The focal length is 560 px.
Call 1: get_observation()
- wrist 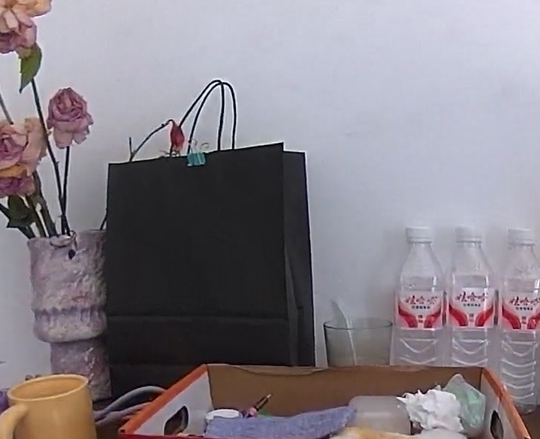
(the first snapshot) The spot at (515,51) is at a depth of 67 cm.
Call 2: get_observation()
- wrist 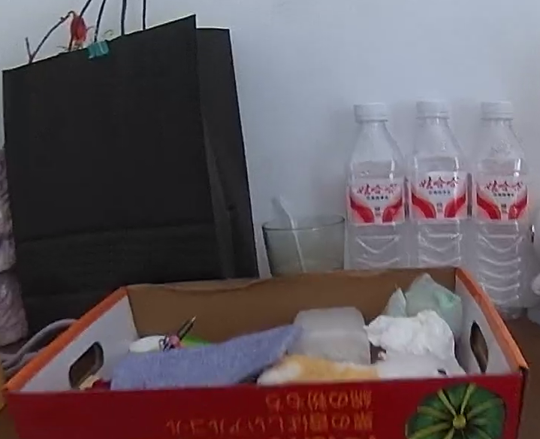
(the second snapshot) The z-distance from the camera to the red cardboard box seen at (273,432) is 30 cm.
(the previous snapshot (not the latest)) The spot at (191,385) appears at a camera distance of 59 cm.
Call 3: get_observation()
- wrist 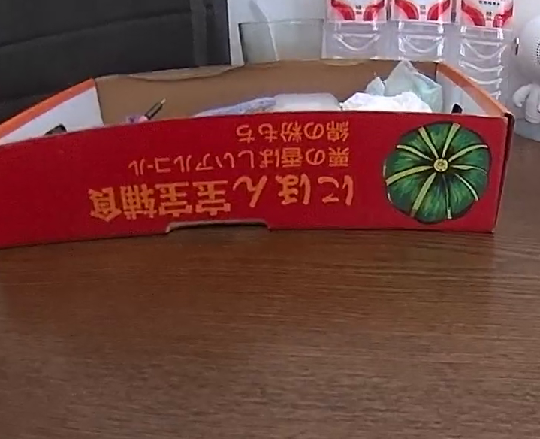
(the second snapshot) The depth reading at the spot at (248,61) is 62 cm.
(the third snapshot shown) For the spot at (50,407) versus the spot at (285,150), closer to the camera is the spot at (50,407).
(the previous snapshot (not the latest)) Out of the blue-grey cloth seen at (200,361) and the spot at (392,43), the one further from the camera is the spot at (392,43).
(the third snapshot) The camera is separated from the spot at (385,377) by 20 cm.
